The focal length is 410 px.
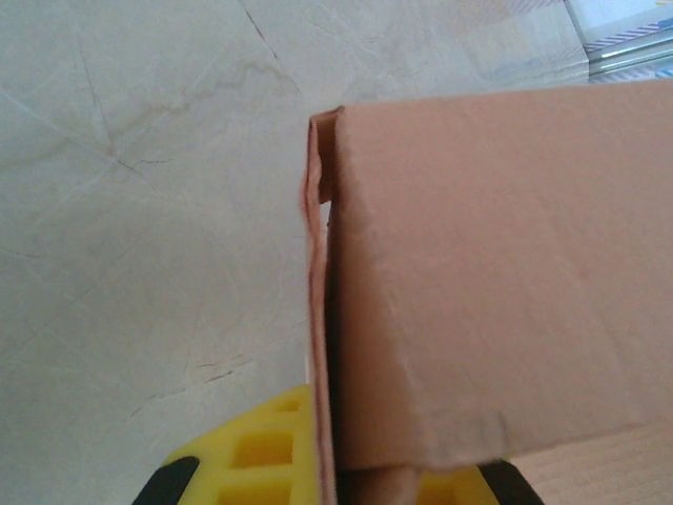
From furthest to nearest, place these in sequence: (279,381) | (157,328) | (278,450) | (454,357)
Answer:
(279,381)
(157,328)
(278,450)
(454,357)

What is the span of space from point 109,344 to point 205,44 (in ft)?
0.30

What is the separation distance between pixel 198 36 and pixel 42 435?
0.11 metres

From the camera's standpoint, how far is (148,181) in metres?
0.11

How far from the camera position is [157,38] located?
11.3cm

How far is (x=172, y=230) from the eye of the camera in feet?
0.38

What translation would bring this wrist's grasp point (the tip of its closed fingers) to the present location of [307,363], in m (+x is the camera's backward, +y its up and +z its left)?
(-0.064, -0.006, 0.009)

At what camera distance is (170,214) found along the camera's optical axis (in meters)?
0.12

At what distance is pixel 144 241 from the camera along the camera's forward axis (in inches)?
4.34

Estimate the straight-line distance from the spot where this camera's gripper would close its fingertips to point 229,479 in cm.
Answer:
3.9

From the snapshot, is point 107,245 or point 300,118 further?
point 300,118

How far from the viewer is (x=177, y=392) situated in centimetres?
11.7

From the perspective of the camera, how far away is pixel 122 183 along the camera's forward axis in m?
0.11

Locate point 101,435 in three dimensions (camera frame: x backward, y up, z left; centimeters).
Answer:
(-10.2, -4.5, 5.7)

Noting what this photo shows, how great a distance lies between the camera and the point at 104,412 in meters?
0.10

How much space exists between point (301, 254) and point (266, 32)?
79mm

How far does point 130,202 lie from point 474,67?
10.04 inches

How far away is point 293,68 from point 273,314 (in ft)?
0.29

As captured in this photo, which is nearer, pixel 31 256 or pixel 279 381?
pixel 31 256

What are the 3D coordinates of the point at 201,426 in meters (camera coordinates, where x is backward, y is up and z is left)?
(-0.123, -0.052, 0.039)

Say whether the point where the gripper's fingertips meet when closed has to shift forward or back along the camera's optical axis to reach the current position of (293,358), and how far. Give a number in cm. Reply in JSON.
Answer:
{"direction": "forward", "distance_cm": 5.9}

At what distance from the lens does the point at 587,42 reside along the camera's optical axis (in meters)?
0.60

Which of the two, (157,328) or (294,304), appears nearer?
(157,328)

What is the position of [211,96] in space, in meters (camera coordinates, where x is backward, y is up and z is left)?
(-0.126, 0.048, 0.036)

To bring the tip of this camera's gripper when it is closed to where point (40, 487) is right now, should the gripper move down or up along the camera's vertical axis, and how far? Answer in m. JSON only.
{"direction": "down", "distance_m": 0.018}

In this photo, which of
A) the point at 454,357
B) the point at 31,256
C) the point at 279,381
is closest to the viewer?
the point at 454,357
